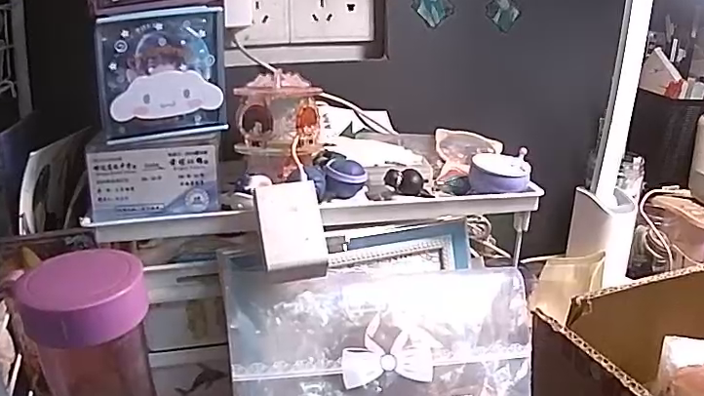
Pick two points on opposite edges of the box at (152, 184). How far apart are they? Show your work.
Real size ~ 5.0 cm
Endpoints: (152, 143), (152, 216)
Apparent size = 216 - 143 = 73 px
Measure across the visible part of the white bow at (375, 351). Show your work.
Real size ~ 6.4 cm
Endpoints: (342, 355), (432, 346)
Apparent size = sqrt((432 - 342)**2 + (355 - 346)**2) = 90 px
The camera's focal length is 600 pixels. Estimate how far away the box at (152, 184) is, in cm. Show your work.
Depth = focal length * real size / apparent size = 600 * 5.0 / 73 = 41.1 cm
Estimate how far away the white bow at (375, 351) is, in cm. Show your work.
Depth = focal length * real size / apparent size = 600 * 6.4 / 90 = 42.7 cm
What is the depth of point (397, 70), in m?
0.57
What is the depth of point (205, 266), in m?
0.40
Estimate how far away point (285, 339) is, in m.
0.38
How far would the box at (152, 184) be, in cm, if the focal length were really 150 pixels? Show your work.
Depth = focal length * real size / apparent size = 150 * 5.0 / 73 = 10.3 cm
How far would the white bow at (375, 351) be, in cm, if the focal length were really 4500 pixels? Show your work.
Depth = focal length * real size / apparent size = 4500 * 6.4 / 90 = 320.0 cm
